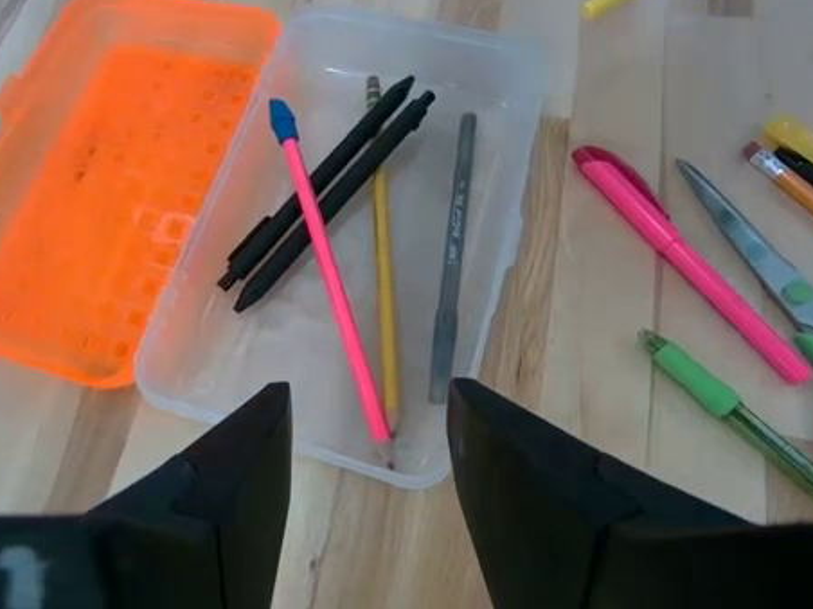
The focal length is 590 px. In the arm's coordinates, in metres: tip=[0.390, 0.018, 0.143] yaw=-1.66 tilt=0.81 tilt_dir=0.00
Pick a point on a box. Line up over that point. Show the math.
Box: at (488, 124)
Spot straight below the gripper: (383, 511)
Error right in the picture ~ 0.064 m
Error up in the picture ~ 0.186 m
Picture right, in the arm's axes = (cos(yaw), sin(yaw)) = (cos(-1.66), sin(-1.66)) = (-0.089, -0.996)
Picture up, in the arm's axes = (-sin(yaw), cos(yaw)) = (0.996, -0.089)
Move = error right * picture right + error up * picture up = 0.064 * (-0.089, -0.996) + 0.186 * (0.996, -0.089) = (0.180, -0.080) m
New position = tip + move = (0.390, 0.018) + (0.180, -0.080) = (0.570, -0.062) m
Length of the move = sqrt(0.180**2 + (-0.080)**2) = 0.197 m
Lined up to begin with (within 0.02 m)? 0.197 >= 0.02, so no
